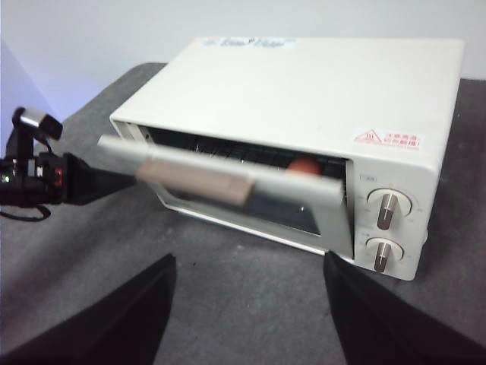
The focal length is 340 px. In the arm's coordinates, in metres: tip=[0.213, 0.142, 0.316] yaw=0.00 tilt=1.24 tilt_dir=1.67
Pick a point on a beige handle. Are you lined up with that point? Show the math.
Beige handle: at (231, 189)
Going straight down, the gripper lands: below the image
Offset right in the image ≈ -0.046 m
Offset up in the image ≈ 0.162 m
Image right, in the arm's axes = (cos(yaw), sin(yaw)) = (cos(0.00), sin(0.00)) = (1.000, 0.000)
Image up, in the arm's axes = (-sin(yaw), cos(yaw)) = (0.000, 1.000)
Move = offset right × image right + offset up × image up = -0.046 × (1.000, 0.000) + 0.162 × (0.000, 1.000) = (-0.046, 0.162) m
Goal = tip + move = (0.213, 0.142) + (-0.046, 0.162) = (0.167, 0.304) m
Length of the move = √((-0.046)² + 0.162²) = 0.168 m
Lined up (within 0.02 m)? 0.168 ≥ 0.02, so no
